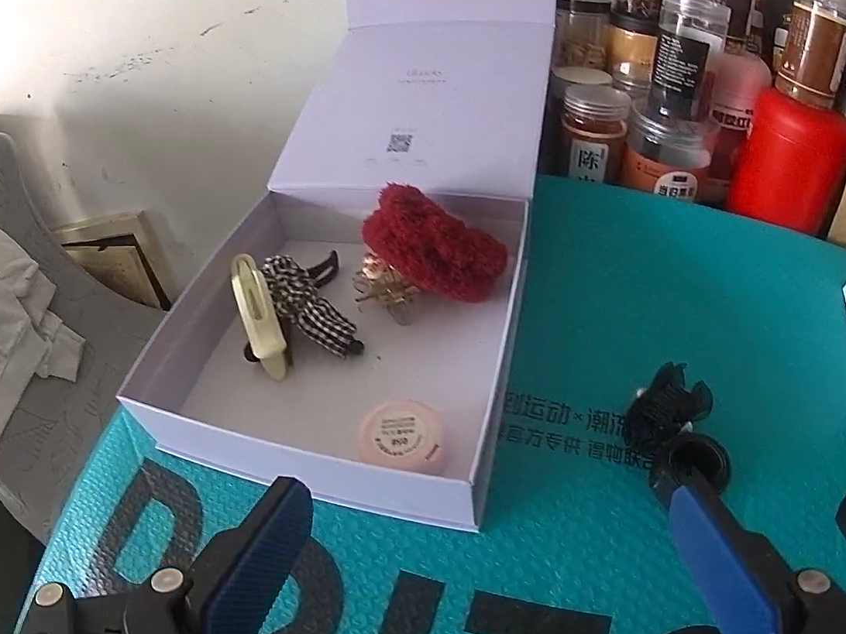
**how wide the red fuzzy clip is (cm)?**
Looks like 5.0 cm.

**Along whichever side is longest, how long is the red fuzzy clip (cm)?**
Looks like 9.4 cm.

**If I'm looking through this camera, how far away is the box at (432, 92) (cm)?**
The camera is 38.7 cm from the box at (432, 92).

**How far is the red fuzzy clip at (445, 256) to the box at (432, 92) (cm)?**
Approximately 19.2 cm.

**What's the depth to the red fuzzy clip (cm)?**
Approximately 30.1 cm.

